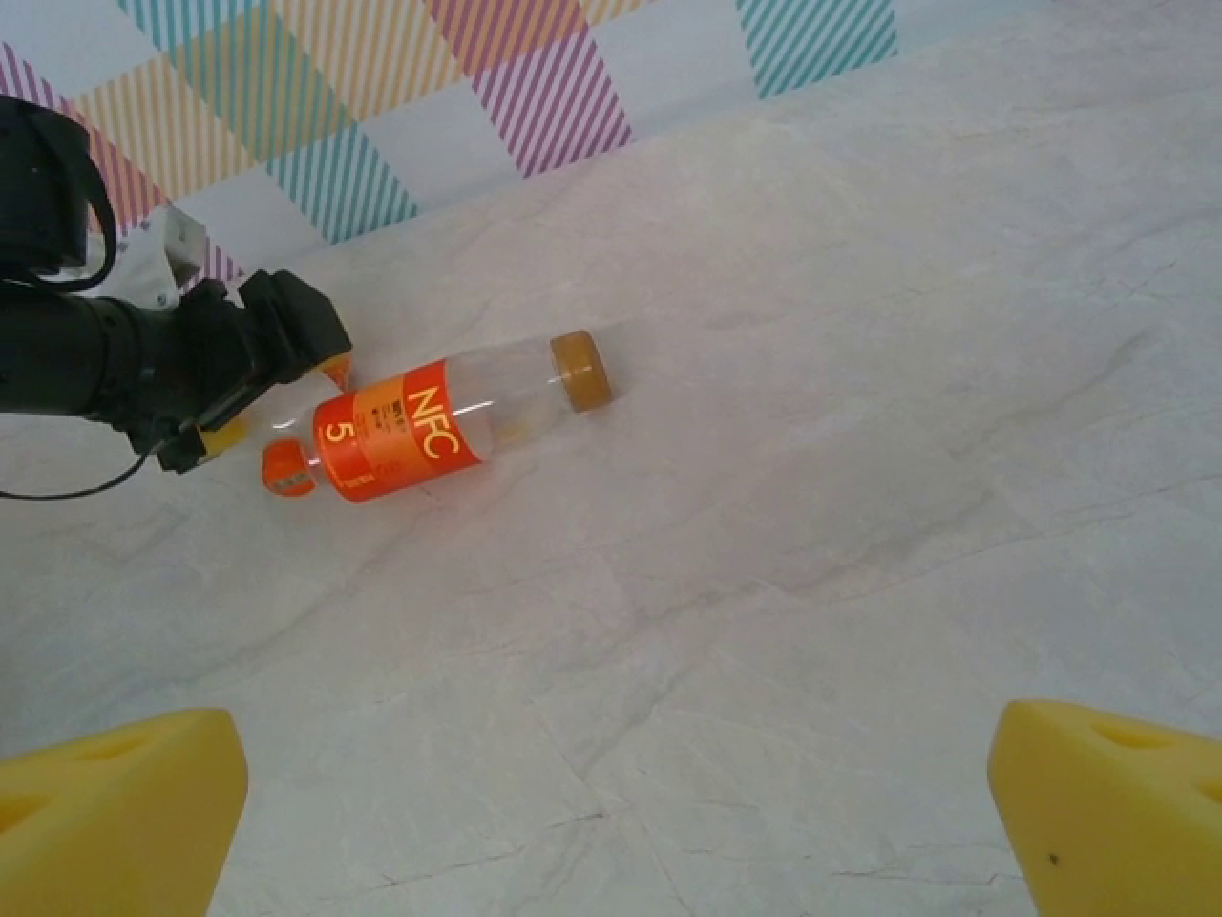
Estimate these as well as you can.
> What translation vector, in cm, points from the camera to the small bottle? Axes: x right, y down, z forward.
(-8.4, -2.0, 37.0)
